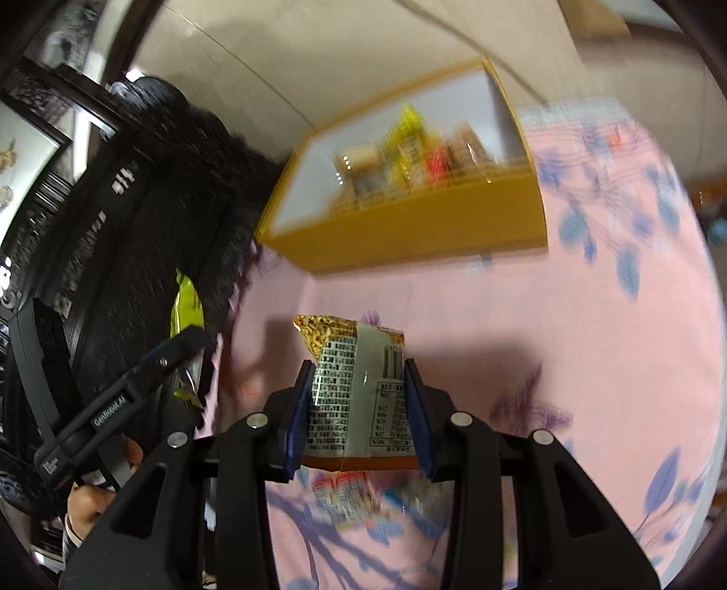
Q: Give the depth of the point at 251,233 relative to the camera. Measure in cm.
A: 51.3 cm
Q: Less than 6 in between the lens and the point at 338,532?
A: no
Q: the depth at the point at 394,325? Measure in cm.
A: 32.3 cm
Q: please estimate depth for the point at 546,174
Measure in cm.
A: 26.7 cm
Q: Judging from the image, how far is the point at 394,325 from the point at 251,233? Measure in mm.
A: 357 mm
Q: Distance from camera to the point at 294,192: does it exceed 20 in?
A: no
